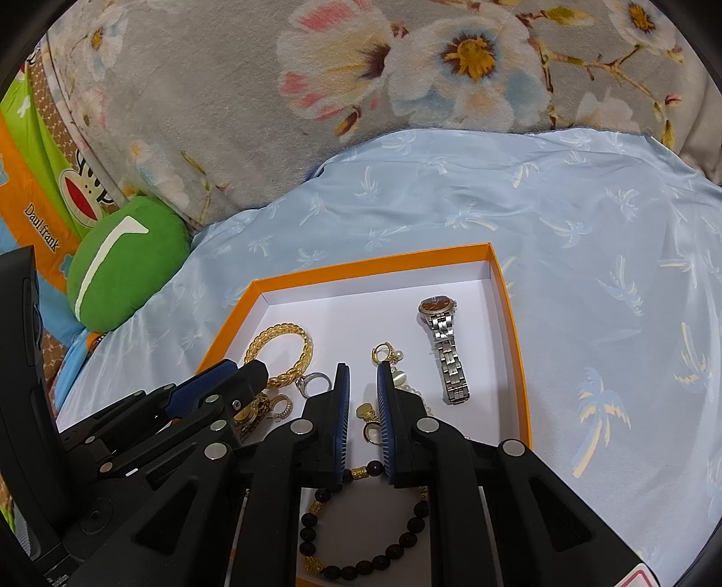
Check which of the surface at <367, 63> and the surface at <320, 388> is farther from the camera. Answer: the surface at <367, 63>
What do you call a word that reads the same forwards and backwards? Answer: It is called a palindrome.
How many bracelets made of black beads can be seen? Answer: There is one black beaded bracelet.
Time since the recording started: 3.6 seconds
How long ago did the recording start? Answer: The recording started 3.6 seconds ago.
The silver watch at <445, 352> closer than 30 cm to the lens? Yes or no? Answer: yes
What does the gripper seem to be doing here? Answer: It seems to be reaching in to pick up or sort jewellery.
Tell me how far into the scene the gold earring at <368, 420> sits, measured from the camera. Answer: 14.5 cm
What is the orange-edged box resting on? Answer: A light blue sheet with palm trees
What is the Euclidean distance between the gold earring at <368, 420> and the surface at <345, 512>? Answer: 5.4 cm
